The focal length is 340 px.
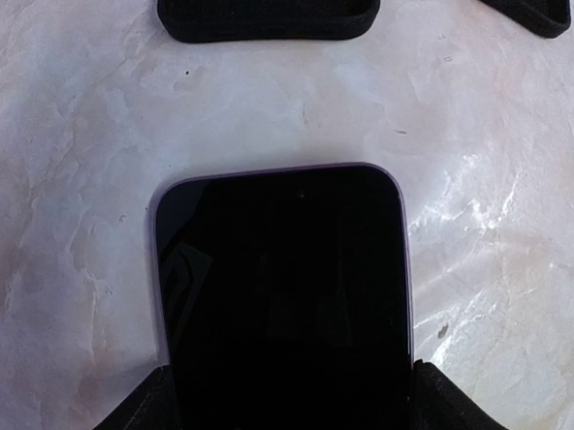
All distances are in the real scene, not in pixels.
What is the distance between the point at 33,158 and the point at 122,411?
0.093 metres

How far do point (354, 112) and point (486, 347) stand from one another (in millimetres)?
93

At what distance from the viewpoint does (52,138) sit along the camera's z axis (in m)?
0.102

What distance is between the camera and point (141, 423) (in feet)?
0.222

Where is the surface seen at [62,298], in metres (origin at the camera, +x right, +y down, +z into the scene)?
(-0.077, 0.029, 0.098)

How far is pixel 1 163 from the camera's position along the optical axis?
10.1 centimetres

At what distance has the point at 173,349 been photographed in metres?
0.095

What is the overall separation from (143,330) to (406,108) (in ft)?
0.365

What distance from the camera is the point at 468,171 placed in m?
0.104

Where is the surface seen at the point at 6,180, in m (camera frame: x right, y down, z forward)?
(-0.108, -0.013, 0.100)

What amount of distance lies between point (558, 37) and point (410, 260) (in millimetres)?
133

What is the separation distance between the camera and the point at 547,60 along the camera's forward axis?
0.109 meters

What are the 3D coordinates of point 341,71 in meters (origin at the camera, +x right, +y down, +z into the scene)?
(0.018, -0.047, 0.105)

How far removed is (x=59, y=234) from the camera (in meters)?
0.100

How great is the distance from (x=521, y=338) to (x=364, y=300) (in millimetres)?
68

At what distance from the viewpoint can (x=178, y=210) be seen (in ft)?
0.318

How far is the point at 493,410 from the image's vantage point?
98mm

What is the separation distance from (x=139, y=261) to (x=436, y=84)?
115 mm
